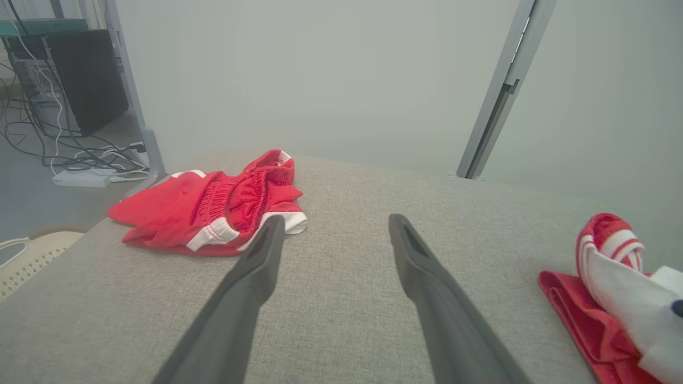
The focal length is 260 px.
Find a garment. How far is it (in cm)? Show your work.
Position in the image: (198, 215)
Edge pixels: (129, 231), (299, 191)
Size in pixels = sqrt((299 - 129)^2 + (231 - 191)^2) = 175 px
True size: about 15.3 cm
Distance from the camera = focal length * true size / size in pixels = 260 * 15.3 / 175 = 22.7 cm
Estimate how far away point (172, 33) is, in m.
0.62
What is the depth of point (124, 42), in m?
0.65
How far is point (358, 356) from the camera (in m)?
0.17
